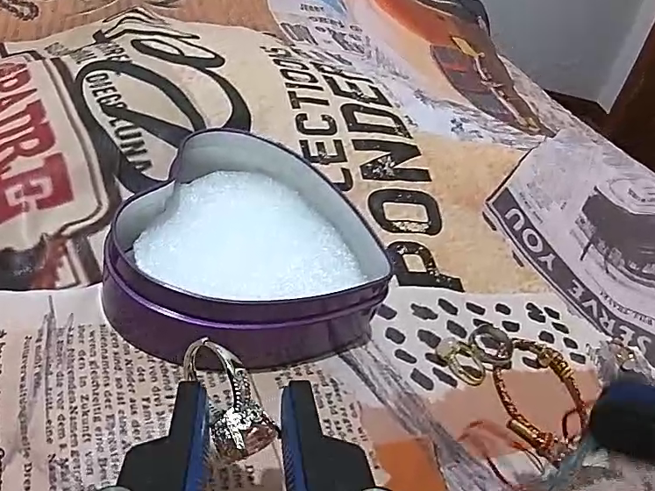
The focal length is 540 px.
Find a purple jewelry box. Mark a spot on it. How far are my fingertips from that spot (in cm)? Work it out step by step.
Where the fingertips would meet: at (247, 403), depth ~ 13.1 cm
Purple jewelry box: at (160, 317), depth ~ 16.9 cm
Forward = object depth - fingertip depth = 16.9 - 13.1 = 3.8 cm
Right of the fingertips ~ -2.8 cm
Down from the fingertips ~ -1.8 cm
Distance = sqrt(forward**2 + right**2 + down**2) = sqrt(3.8**2 + (-2.8)**2 + (-1.8)**2) = 5.1 cm
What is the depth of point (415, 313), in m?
0.23
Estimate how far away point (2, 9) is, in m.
0.45
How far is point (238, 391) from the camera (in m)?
0.13
